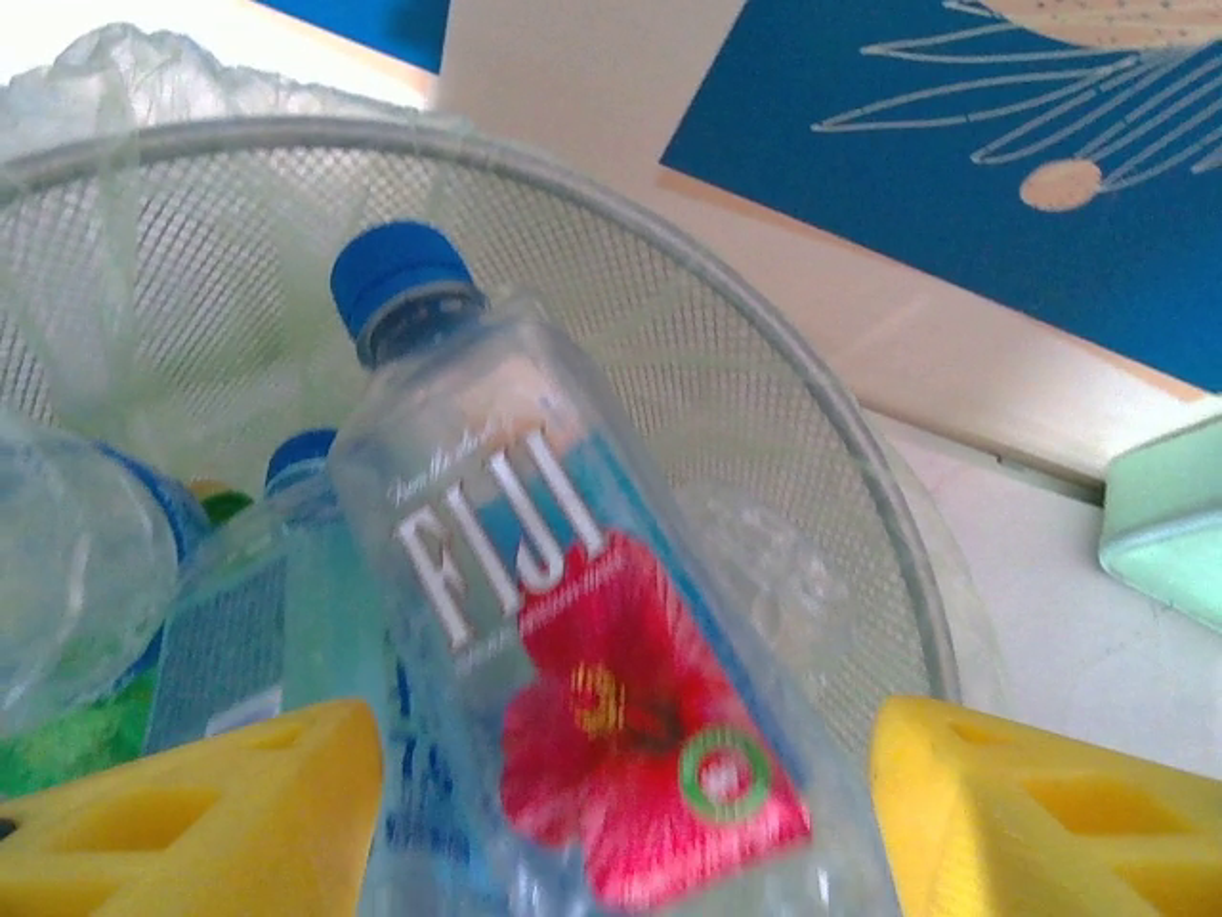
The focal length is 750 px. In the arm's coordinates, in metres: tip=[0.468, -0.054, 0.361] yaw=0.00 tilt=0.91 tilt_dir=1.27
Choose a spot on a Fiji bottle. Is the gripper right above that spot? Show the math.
Fiji bottle: at (554, 633)
Going straight down, the gripper lands at: (575, 744)
Gap right in the picture ≈ -0.004 m
Gap up in the picture ≈ 0.017 m
Picture right, in the arm's axes = (cos(yaw), sin(yaw)) = (cos(0.00), sin(0.00)) = (1.000, 0.000)
Picture up, in the arm's axes = (-sin(yaw), cos(yaw)) = (0.000, 1.000)
Move = gap right × picture right + gap up × picture up = -0.004 × (1.000, 0.000) + 0.017 × (0.000, 1.000) = (-0.004, 0.017) m
Target = tip + move = (0.468, -0.054) + (-0.004, 0.017) = (0.464, -0.037) m
Length of the move = √((-0.004)² + 0.017²) = 0.017 m
Lined up (within 0.02 m)? 0.017 < 0.02, so yes
